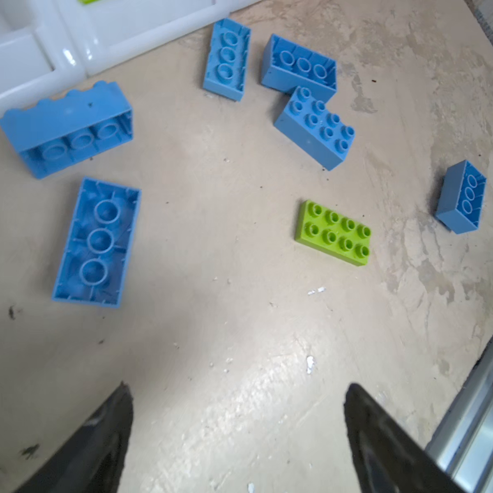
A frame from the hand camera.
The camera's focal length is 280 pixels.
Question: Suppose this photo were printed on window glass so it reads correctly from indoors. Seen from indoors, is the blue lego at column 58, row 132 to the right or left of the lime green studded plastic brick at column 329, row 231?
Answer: Left.

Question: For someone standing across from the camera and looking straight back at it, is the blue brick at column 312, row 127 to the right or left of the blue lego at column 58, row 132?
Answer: Left.

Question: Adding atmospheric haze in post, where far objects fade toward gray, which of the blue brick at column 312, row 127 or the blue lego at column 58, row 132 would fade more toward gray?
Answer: The blue brick.

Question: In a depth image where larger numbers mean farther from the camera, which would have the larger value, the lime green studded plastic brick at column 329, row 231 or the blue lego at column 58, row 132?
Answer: The lime green studded plastic brick.

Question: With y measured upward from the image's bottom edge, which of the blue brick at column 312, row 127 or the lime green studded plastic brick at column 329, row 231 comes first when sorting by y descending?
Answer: The blue brick.

